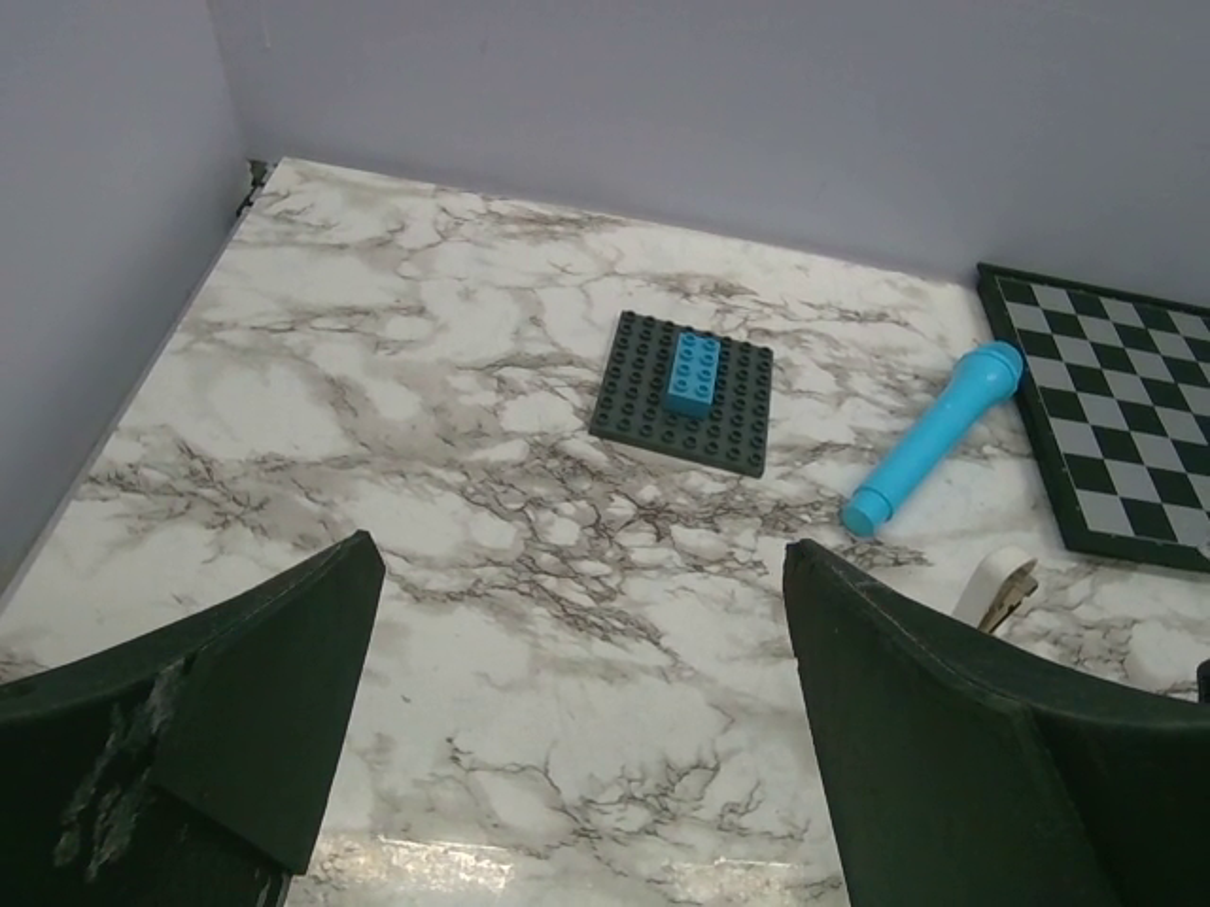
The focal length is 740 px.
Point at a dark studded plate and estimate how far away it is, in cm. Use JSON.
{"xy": [728, 439], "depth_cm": 53.7}
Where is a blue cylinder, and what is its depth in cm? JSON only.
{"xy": [985, 378], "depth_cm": 57.7}
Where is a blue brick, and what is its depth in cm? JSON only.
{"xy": [694, 363], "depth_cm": 54.6}
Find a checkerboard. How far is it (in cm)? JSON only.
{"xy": [1116, 388], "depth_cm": 63.0}
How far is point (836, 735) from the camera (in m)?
0.116
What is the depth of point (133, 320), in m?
0.531
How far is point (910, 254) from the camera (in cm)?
70.8
